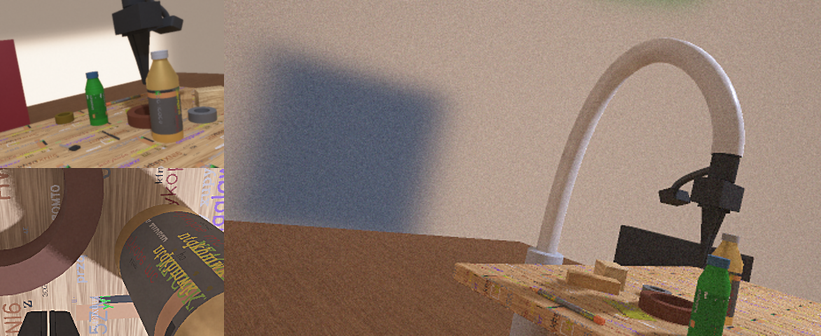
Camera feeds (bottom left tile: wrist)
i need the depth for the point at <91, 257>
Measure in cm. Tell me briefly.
Estimated at 21.1 cm.

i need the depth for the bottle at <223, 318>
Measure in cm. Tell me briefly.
Estimated at 11.1 cm.

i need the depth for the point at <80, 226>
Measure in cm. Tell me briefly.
Estimated at 17.7 cm.

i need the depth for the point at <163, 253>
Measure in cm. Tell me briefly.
Estimated at 15.8 cm.

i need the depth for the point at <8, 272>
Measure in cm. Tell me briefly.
Estimated at 17.9 cm.

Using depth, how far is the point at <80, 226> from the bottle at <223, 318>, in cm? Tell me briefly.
Best guess: 8.8 cm.

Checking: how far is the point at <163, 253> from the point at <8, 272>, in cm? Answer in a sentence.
That's roughly 8.0 cm.

